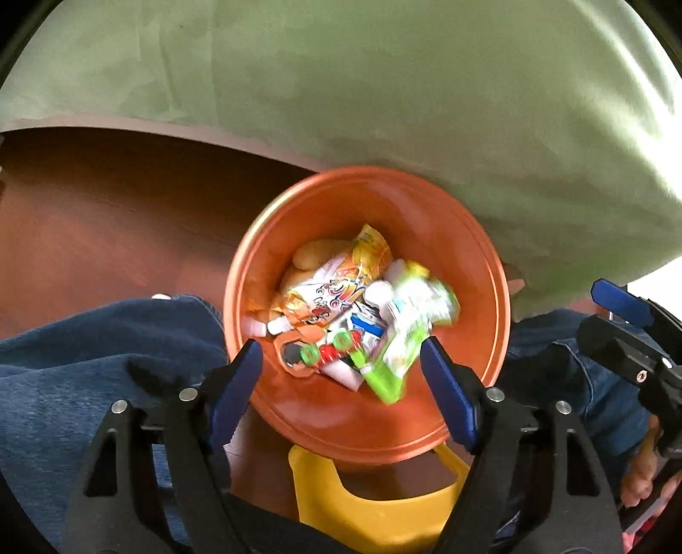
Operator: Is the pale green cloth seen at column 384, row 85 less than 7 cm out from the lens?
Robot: no
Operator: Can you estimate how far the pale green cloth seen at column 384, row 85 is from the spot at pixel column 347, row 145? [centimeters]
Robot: 5.4
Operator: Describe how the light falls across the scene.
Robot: Bright at the right edge, dimmer at left
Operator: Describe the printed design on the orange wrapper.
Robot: Colourful cartoon-like lettering and graphics
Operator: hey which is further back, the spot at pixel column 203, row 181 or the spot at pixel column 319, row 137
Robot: spot at pixel column 203, row 181
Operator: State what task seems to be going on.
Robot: Small items seem to be getting picked up from or put into a round container with a gripper.
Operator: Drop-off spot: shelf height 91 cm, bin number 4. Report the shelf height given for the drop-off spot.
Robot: The shelf height given for the drop-off spot is 91 cm.
